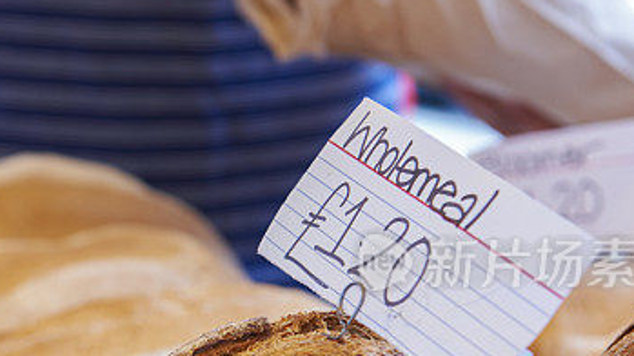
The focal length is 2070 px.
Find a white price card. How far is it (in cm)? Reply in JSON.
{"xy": [427, 249], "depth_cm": 74.8}
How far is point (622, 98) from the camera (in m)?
1.358
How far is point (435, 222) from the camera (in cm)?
74.8
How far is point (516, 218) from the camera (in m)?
0.728
